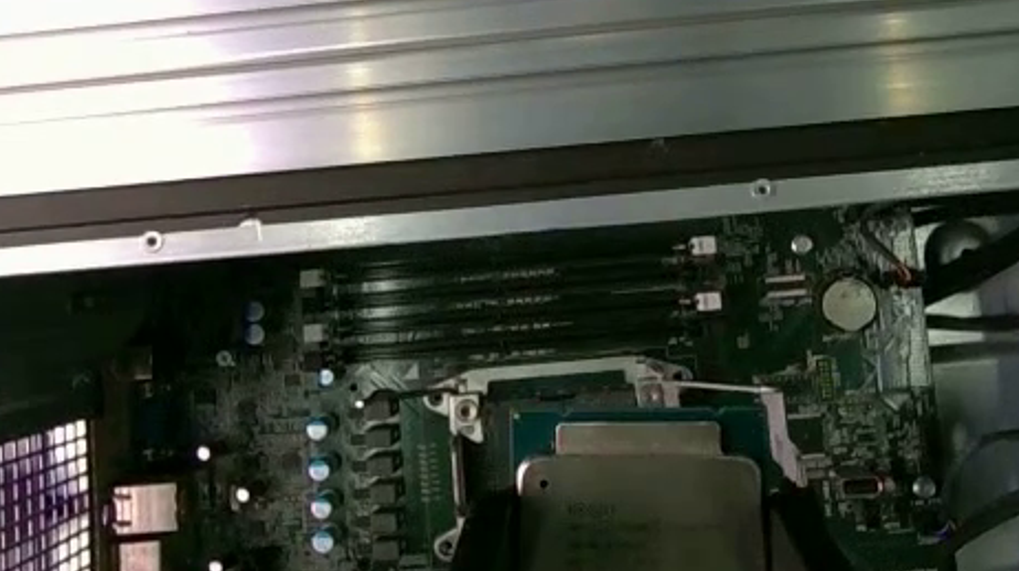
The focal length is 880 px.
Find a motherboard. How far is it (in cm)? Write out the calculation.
Location: (327, 406)
Opposite edges: (128, 437), (932, 399)
Apparent size = sqrt((932 - 128)^2 + (437 - 399)^2) = 805 px
Physical size: about 30.4 cm
Distance from the camera = focal length * physical size / apparent size = 880 * 30.4 / 805 = 33.2 cm
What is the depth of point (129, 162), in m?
0.389
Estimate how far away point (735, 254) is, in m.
0.339
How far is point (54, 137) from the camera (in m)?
0.392
